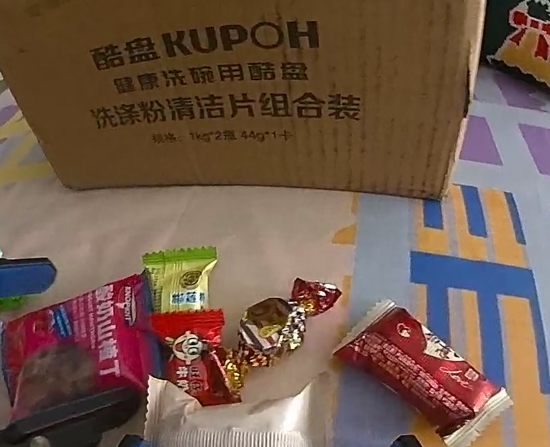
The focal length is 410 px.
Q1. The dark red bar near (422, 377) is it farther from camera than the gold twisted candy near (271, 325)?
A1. no

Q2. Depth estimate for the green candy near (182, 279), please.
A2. about 150 mm

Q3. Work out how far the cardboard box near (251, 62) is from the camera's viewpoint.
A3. about 155 mm

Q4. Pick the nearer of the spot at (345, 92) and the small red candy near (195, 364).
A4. the small red candy near (195, 364)

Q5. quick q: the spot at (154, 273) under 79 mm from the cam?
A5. no

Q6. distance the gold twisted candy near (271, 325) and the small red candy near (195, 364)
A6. about 29 mm

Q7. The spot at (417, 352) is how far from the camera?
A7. about 118 mm

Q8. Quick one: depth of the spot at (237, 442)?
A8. about 94 mm

